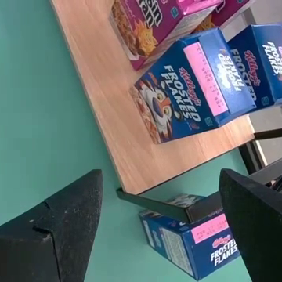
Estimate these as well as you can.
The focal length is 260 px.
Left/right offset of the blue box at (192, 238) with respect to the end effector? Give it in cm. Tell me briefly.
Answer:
3.1 cm right, approximately.
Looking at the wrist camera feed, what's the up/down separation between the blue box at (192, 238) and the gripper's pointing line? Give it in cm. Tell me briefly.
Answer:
Target offset 10.6 cm down.
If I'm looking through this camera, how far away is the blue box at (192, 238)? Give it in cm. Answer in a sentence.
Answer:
Its depth is about 22.9 cm.
